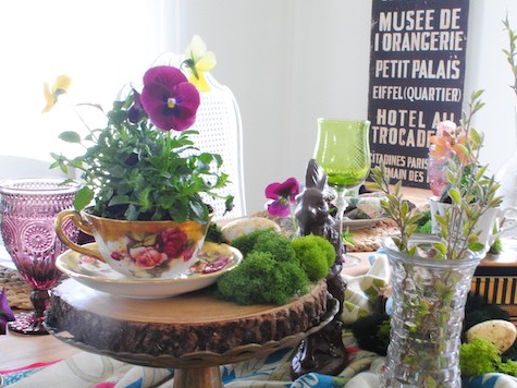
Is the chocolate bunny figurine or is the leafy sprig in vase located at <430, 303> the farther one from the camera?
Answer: the chocolate bunny figurine
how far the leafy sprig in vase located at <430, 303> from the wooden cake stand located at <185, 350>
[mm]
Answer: 181 millimeters
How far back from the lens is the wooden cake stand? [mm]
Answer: 684 millimeters
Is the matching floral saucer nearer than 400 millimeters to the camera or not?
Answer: no
